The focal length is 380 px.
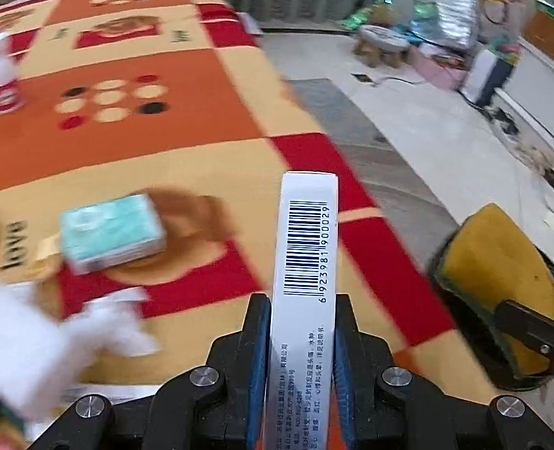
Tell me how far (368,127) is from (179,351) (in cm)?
124.9

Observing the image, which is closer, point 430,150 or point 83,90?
point 83,90

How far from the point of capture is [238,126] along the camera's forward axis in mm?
416

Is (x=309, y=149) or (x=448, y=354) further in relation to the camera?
(x=309, y=149)

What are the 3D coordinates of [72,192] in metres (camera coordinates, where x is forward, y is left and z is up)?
(0.321, 0.196, 0.030)

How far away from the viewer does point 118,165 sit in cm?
35.1

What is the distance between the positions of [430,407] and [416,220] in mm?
1049

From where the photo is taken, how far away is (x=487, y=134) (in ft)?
4.879

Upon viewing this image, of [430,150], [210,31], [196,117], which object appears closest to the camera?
[196,117]

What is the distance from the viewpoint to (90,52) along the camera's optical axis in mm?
515

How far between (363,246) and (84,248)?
23.0 centimetres

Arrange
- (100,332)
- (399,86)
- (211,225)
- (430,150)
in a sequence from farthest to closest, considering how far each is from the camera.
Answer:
(399,86) → (430,150) → (211,225) → (100,332)

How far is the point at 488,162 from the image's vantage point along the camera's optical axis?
52.73 inches

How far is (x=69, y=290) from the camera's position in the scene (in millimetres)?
258

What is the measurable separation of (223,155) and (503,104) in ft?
5.530

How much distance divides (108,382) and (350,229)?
23.7 centimetres

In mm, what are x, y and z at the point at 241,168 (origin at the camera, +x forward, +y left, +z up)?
(370, 36, 55)

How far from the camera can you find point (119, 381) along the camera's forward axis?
0.725 feet

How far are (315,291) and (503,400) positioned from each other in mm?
60

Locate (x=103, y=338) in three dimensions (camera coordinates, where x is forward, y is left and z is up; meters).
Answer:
(0.216, 0.112, -0.073)

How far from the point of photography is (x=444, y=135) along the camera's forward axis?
1.409 meters

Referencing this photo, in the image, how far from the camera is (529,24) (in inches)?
47.43
